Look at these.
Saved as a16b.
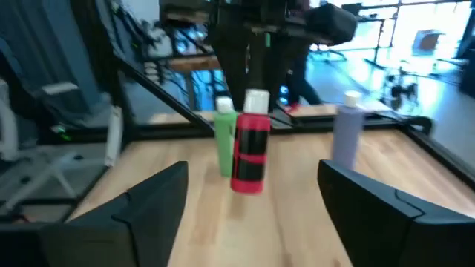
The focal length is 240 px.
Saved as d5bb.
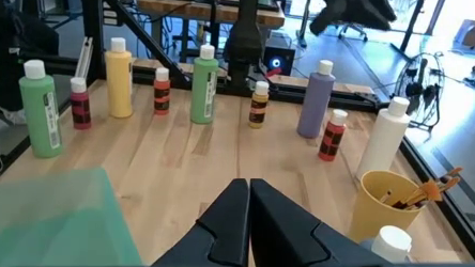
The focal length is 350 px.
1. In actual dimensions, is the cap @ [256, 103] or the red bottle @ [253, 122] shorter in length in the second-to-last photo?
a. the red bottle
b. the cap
b
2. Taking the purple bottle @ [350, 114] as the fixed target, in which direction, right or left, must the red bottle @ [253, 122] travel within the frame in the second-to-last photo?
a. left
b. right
b
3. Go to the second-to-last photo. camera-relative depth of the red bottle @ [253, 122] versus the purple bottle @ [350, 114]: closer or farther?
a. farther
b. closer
b
